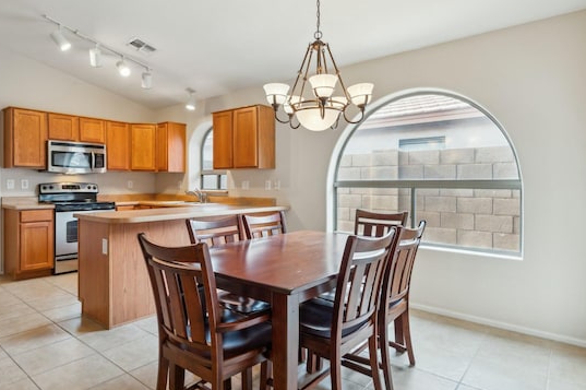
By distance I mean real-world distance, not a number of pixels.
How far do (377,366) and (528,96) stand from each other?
2325 millimetres

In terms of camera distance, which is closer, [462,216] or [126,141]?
[462,216]

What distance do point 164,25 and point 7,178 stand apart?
3.04 metres

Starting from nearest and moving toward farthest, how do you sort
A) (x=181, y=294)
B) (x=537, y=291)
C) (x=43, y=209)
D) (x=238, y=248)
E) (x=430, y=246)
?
1. (x=181, y=294)
2. (x=238, y=248)
3. (x=537, y=291)
4. (x=430, y=246)
5. (x=43, y=209)

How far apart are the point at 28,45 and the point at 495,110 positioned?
526cm

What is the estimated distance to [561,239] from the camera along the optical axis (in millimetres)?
2751

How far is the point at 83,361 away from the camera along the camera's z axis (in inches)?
92.5

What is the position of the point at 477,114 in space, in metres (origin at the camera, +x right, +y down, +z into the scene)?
(1.64, -0.72, 3.26)

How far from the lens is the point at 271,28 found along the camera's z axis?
3.34m

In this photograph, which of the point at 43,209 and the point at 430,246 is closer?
the point at 430,246

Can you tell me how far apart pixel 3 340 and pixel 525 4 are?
178 inches

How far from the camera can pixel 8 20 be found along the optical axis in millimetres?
3797

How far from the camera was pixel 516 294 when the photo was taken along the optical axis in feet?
9.65

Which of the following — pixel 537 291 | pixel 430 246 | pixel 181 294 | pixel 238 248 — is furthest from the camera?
pixel 430 246

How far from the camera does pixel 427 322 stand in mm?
3114

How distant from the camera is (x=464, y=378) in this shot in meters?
2.24

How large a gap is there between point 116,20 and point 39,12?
33.3 inches

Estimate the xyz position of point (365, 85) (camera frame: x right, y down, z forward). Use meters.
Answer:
(0.41, -0.63, 2.10)

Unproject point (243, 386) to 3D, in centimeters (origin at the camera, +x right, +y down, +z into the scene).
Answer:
(-27, 105, 201)

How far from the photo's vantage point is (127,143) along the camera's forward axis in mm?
5543

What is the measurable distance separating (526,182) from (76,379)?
3.40 metres

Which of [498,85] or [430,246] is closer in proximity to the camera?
[498,85]

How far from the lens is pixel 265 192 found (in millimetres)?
4631
